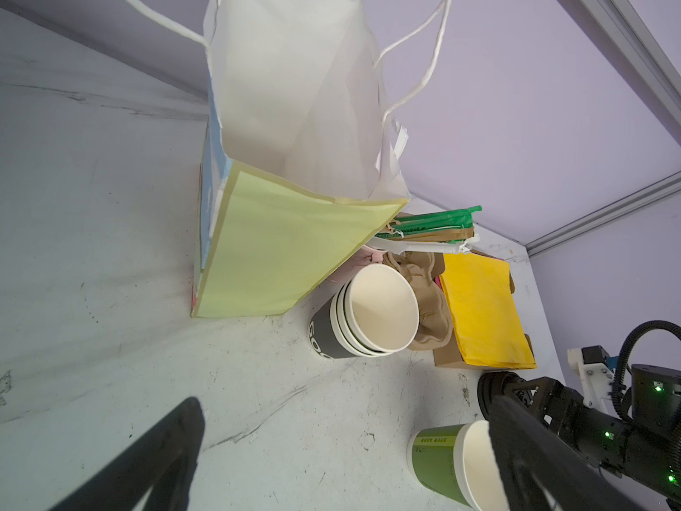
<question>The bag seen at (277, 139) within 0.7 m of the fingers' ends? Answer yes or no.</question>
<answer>Yes</answer>
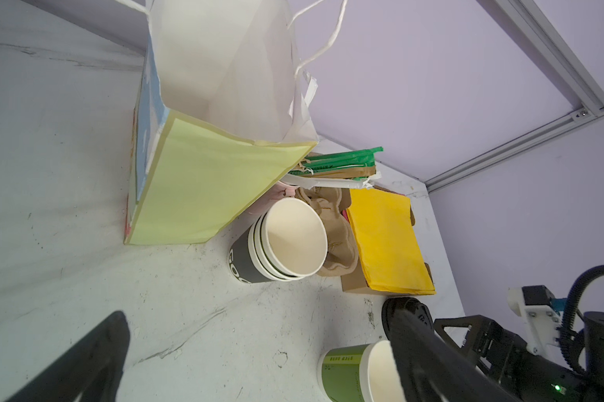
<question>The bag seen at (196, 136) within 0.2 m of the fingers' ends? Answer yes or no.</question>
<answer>Yes</answer>
